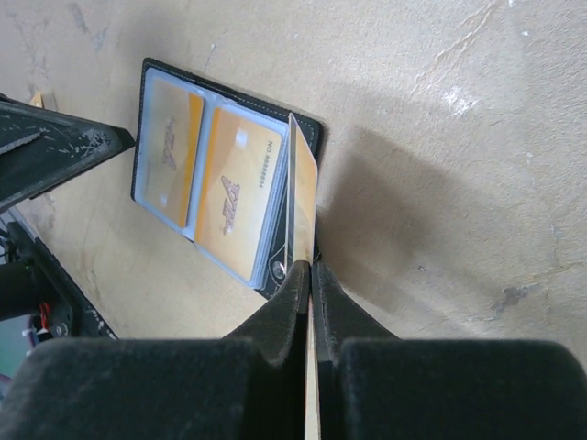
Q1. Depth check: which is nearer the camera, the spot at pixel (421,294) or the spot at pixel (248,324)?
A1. The spot at pixel (248,324).

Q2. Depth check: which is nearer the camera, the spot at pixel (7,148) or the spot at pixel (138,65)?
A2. The spot at pixel (7,148).

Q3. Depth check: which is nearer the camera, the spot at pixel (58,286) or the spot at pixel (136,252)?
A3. The spot at pixel (136,252).

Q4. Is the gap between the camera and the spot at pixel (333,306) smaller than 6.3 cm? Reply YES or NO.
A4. NO

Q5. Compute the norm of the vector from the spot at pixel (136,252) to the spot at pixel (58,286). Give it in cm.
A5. Close to 16.9 cm.

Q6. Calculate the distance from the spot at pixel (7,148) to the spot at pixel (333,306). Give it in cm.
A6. Approximately 19.1 cm.

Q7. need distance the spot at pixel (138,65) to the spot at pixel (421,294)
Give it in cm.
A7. They're about 24.9 cm apart.

